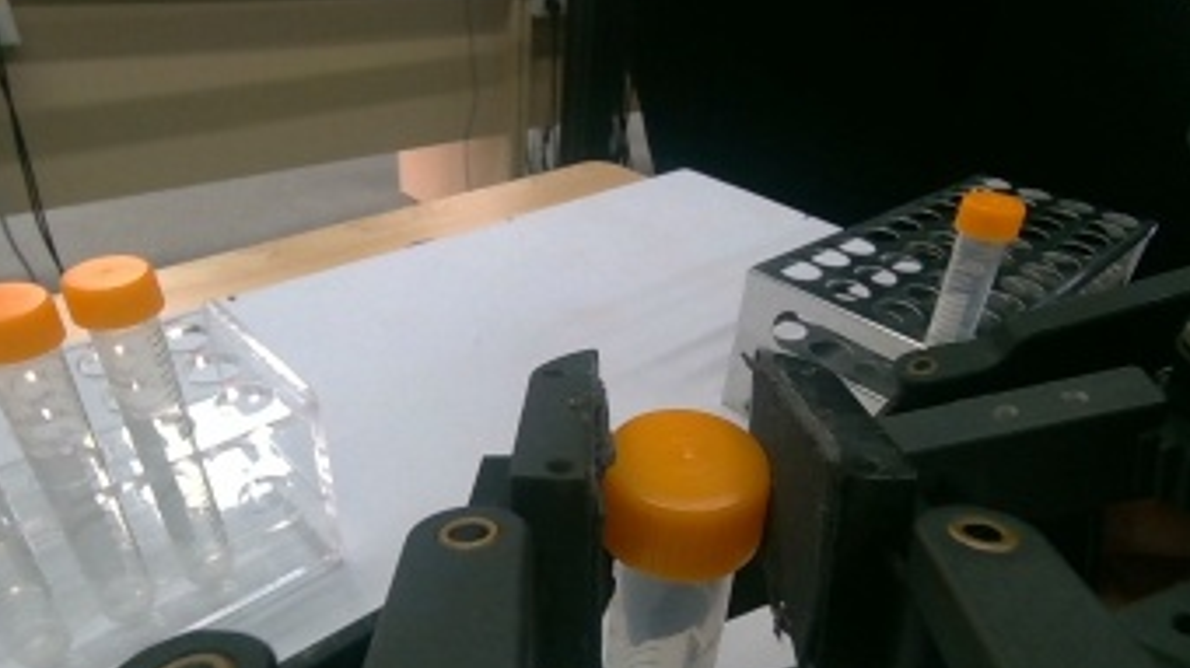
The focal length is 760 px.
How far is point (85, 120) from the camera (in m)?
1.277
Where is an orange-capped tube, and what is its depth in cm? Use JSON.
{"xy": [687, 473], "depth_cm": 9.7}
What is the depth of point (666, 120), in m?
1.499
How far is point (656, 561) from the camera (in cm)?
9.5
